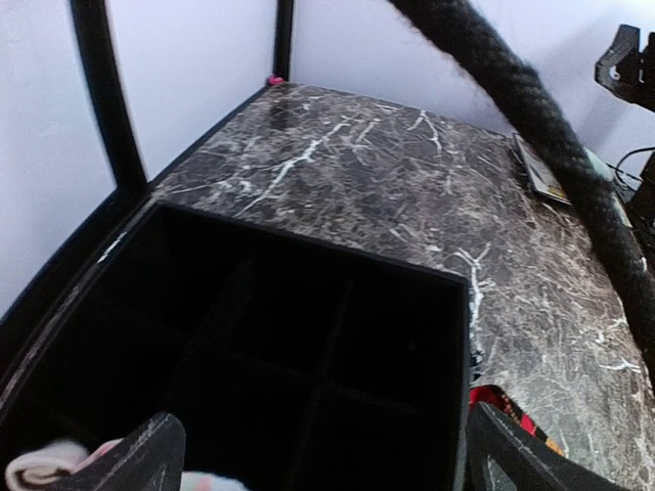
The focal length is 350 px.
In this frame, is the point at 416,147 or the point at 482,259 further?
the point at 416,147

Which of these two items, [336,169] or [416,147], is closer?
[336,169]

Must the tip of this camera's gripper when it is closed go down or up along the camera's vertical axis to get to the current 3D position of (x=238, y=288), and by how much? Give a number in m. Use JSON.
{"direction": "up", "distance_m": 0.025}

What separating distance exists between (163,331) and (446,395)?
6.72 inches

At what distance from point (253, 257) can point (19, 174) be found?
169 millimetres

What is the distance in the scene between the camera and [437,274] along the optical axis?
22.7 cm

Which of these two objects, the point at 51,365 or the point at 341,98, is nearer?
the point at 51,365

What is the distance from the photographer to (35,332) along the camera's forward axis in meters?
0.156

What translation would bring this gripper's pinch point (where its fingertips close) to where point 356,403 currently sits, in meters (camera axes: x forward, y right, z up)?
(0.090, 0.019, -0.033)

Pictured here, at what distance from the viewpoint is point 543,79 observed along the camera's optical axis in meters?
0.556

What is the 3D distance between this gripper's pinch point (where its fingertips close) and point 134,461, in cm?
5.4

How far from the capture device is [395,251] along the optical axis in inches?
13.70

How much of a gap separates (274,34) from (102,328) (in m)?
0.669

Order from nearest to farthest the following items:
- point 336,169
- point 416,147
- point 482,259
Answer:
point 482,259
point 336,169
point 416,147

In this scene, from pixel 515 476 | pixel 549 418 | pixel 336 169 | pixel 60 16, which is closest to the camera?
pixel 515 476

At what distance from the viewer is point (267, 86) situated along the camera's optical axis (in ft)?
2.207

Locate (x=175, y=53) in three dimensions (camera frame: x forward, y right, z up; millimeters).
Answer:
(366, -177, 240)

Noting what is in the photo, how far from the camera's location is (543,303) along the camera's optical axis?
314 mm

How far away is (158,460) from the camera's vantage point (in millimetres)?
74

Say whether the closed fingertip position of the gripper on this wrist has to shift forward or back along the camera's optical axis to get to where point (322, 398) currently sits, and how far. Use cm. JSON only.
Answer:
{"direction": "forward", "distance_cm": 9.1}

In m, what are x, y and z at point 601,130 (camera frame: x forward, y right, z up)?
(0.566, 0.618, 0.256)

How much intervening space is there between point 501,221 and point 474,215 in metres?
0.041

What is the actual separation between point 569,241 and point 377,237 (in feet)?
0.915

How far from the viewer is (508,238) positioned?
381 mm

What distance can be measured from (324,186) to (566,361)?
326 mm

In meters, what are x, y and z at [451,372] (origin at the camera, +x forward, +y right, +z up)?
(0.182, 0.076, -0.071)

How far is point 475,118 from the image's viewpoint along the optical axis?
665mm
